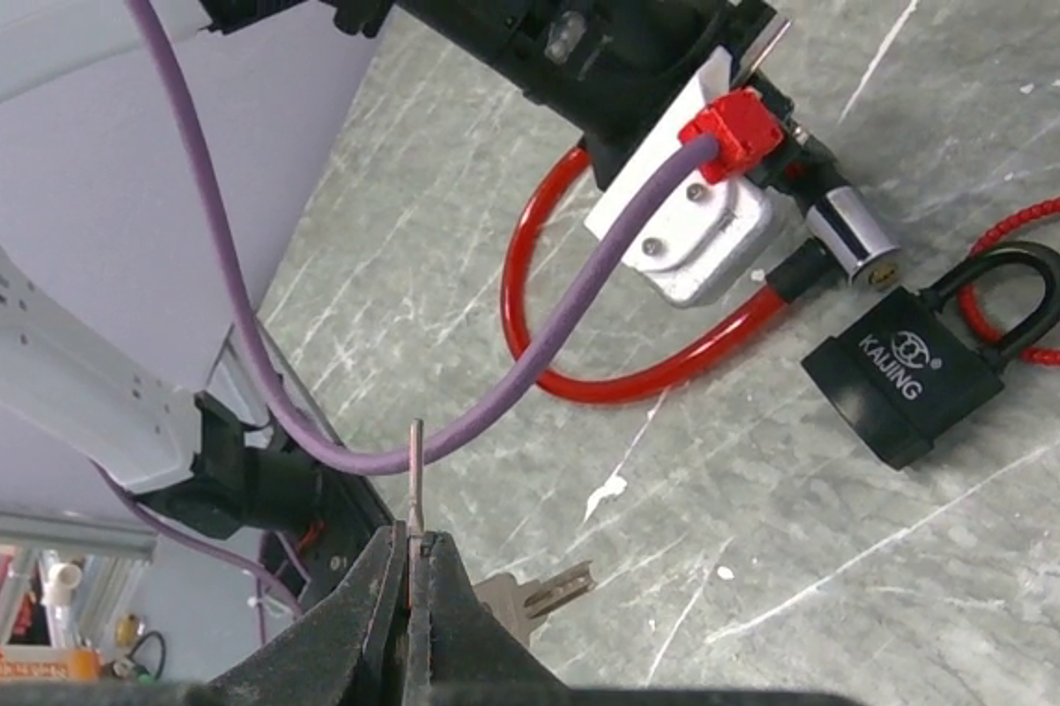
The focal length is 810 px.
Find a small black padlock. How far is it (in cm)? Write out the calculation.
Position in the image: (901, 376)
Endpoints: (917, 294), (997, 391)
Size in the image = sqrt((997 - 917)^2 + (391 - 294)^2) = 126 px
True size: about 4.6 cm
Depth = focal length * true size / size in the image = 810 * 4.6 / 126 = 29.6 cm
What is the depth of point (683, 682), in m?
0.37
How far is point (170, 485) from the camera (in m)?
0.54
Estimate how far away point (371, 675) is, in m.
0.08
